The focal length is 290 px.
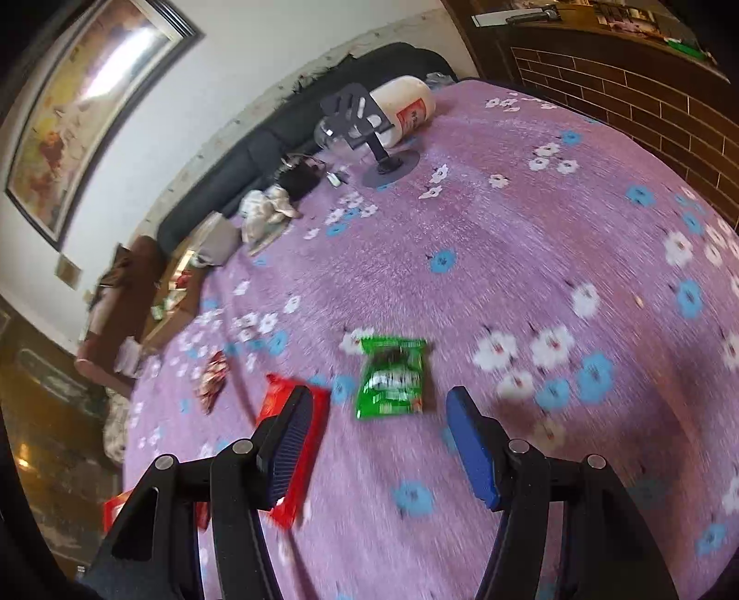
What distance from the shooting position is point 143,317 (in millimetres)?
1160

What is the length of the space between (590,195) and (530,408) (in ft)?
0.538

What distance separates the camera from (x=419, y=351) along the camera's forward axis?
0.174 meters

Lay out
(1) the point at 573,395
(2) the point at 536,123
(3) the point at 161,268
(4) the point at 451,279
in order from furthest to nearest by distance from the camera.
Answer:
(3) the point at 161,268
(2) the point at 536,123
(4) the point at 451,279
(1) the point at 573,395

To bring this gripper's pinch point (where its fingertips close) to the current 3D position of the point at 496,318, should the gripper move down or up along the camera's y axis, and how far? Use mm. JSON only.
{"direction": "up", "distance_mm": 36}

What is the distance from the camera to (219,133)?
114.6 cm

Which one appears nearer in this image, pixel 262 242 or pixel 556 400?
pixel 556 400

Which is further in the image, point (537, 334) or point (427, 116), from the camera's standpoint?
point (427, 116)

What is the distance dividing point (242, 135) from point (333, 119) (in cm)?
139.1

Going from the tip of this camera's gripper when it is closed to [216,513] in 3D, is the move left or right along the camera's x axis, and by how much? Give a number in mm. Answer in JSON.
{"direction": "left", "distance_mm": 38}

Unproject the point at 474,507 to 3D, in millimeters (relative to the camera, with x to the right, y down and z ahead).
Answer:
(50, 98, 117)

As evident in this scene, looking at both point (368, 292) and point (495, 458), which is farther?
point (368, 292)

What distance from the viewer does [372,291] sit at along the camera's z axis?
0.755 ft

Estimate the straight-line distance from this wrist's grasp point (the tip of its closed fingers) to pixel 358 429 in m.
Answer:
0.059

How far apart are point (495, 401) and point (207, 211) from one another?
156.7 centimetres

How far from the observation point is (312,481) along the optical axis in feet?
0.552

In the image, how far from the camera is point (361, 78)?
0.972 meters

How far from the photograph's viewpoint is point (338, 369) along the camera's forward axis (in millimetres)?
206

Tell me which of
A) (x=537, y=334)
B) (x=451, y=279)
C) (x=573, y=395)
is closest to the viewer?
(x=573, y=395)

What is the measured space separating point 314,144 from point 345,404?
1277 millimetres

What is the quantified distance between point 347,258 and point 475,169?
6.15 inches

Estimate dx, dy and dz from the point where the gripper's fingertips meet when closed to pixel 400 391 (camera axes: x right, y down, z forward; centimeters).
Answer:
(1.2, 0.6, 2.9)

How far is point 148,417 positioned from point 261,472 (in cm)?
46.1

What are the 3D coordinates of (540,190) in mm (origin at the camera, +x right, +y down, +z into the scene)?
(132, -103, 185)

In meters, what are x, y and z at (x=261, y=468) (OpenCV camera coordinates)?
(-0.033, 0.043, 0.068)

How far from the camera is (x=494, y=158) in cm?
23.3

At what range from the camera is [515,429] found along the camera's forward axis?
129 millimetres
